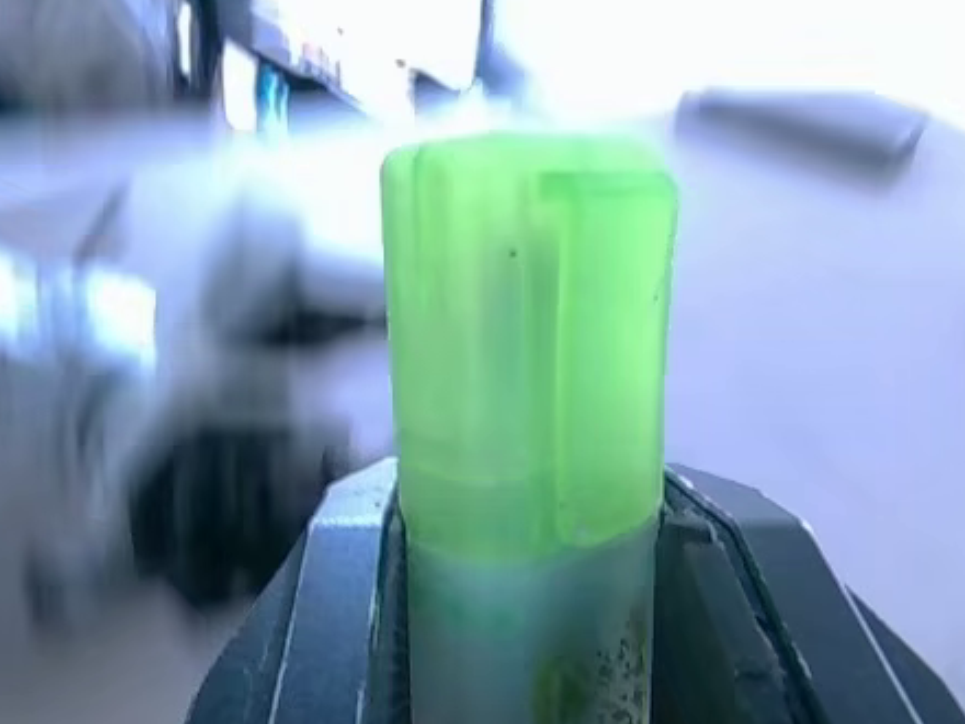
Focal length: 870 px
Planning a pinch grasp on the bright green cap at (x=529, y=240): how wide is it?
24 mm.
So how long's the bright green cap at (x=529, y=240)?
35 mm.
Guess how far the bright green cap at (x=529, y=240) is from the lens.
68 mm.
